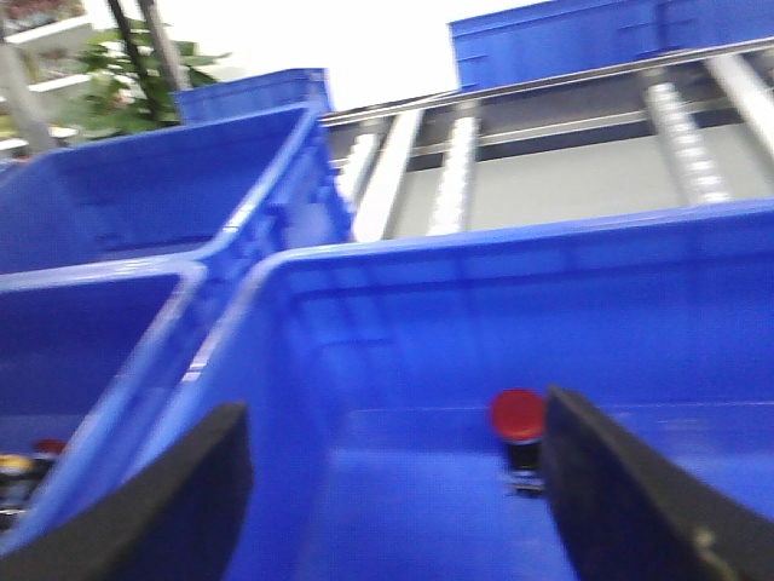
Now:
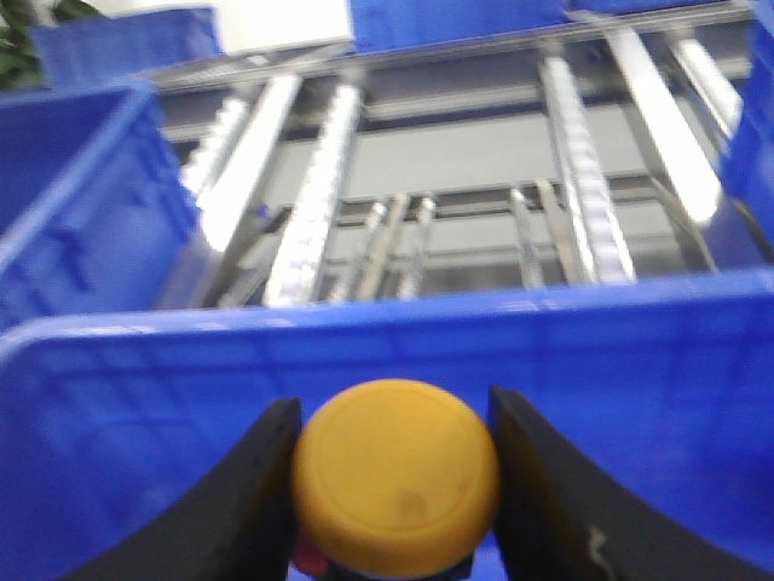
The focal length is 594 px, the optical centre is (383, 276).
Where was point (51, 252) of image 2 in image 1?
[267, 222]
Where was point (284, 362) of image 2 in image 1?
[475, 277]
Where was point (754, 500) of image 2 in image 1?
out of view
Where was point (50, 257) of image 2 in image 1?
[266, 225]
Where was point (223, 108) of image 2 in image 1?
[355, 141]
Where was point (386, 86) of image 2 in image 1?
[498, 116]
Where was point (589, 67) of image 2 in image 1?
[692, 91]
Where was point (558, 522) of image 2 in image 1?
on the gripper
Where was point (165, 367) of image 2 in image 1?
[380, 285]
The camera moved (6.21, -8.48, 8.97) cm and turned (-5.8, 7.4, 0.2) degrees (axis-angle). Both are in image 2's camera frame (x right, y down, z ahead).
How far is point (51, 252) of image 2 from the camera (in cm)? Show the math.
Match in image 1: (267, 222)
Lens distortion: small
Corrected for the turn = (267, 222) rotated by (5.8, -7.4, -0.2) degrees = (182, 158)
Parallax in x = 182 − 51 = 131 px
Pixels from centre = 182 − 383 = -201 px
Depth = (focal length × move right − pixels from centre × move ahead) ÷ parallax = (594 × 6.21 − (-201) × 8.97) ÷ 131 = (3688.74 − (-1802.97)) ÷ 131 = 5491.71 ÷ 131 = 41.9 cm
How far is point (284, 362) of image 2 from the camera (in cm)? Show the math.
Match in image 1: (475, 277)
Lens distortion: small
Corrected for the turn = (475, 277) rotated by (5.8, -7.4, -0.2) degrees = (398, 217)
Parallax in y = 217 − 362 = -145 px
Pixels from centre = 217 − 276 = -59 px
Depth = (focal length × move down − pixels from centre × move ahead) ÷ parallax = (594 × (-8.48) − (-59) × 8.97) ÷ (-145) = (-5037.12 − (-529.23)) ÷ (-145) = -4507.89 ÷ (-145) = 31.1 cm
